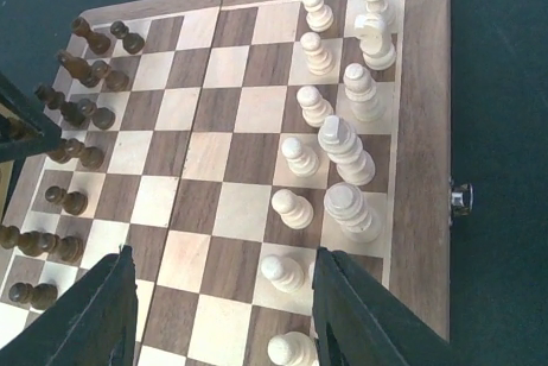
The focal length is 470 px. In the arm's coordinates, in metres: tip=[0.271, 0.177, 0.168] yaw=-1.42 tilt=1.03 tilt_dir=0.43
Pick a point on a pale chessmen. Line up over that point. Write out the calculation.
Pale chessmen: at (346, 203)
Where the gripper would land: (364, 335)
Error right in the image ≈ 0.012 m, ignoring height (the point only appears left of the landing spot because of the viewpoint)
Error up in the image ≈ 0.043 m
Image right, in the arm's axes = (cos(yaw), sin(yaw)) = (cos(-1.42), sin(-1.42)) = (0.150, -0.989)
Image up, in the arm's axes = (-sin(yaw), cos(yaw)) = (0.989, 0.150)
Move = error right × image right + error up × image up = 0.012 × (0.150, -0.989) + 0.043 × (0.989, 0.150) = (0.044, -0.005) m
New position = tip + move = (0.271, 0.177) + (0.044, -0.005) = (0.315, 0.172) m
Length of the move = √(0.044² + (-0.005)²) = 0.044 m
Lined up before the move (within 0.02 m)? 0.044 ≥ 0.02, so no
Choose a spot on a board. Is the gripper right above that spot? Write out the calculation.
Board: at (188, 178)
Where the gripper would land: (364, 335)
Error right in the image ≈ -0.085 m
Error up in the image ≈ 0.087 m
Image right, in the arm's axes = (cos(yaw), sin(yaw)) = (cos(-1.42), sin(-1.42)) = (0.150, -0.989)
Image up, in the arm's axes = (-sin(yaw), cos(yaw)) = (0.989, 0.150)
Move = error right × image right + error up × image up = -0.085 × (0.150, -0.989) + 0.087 × (0.989, 0.150) = (0.073, 0.097) m
New position = tip + move = (0.271, 0.177) + (0.073, 0.097) = (0.344, 0.274) m
Length of the move = √(0.073² + 0.097²) = 0.121 m
Lined up (within 0.02 m)? 0.121 ≥ 0.02, so no
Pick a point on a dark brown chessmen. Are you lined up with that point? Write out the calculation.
Dark brown chessmen: at (133, 42)
Where the gripper would land: (364, 335)
Error right in the image ≈ -0.129 m
Error up in the image ≈ 0.197 m
Image right, in the arm's axes = (cos(yaw), sin(yaw)) = (cos(-1.42), sin(-1.42)) = (0.150, -0.989)
Image up, in the arm's axes = (-sin(yaw), cos(yaw)) = (0.989, 0.150)
Move = error right × image right + error up × image up = -0.129 × (0.150, -0.989) + 0.197 × (0.989, 0.150) = (0.175, 0.157) m
New position = tip + move = (0.271, 0.177) + (0.175, 0.157) = (0.446, 0.334) m
Length of the move = √(0.175² + 0.157²) = 0.235 m
Lined up (within 0.02 m)? 0.235 ≥ 0.02, so no
